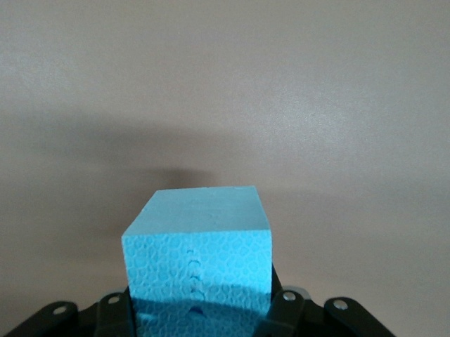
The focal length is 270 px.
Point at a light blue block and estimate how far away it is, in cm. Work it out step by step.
Location: (197, 245)
Edge pixels: (125, 263), (272, 261)
Apparent span = √((272 - 125)² + (263 - 261)²) = 147 px
Real span ≈ 5.8 cm
Depth = focal length × real span / apparent span = 270 × 5.8 / 147 = 10.7 cm
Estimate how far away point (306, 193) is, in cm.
26.0
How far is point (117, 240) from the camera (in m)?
0.264
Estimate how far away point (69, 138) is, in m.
0.247
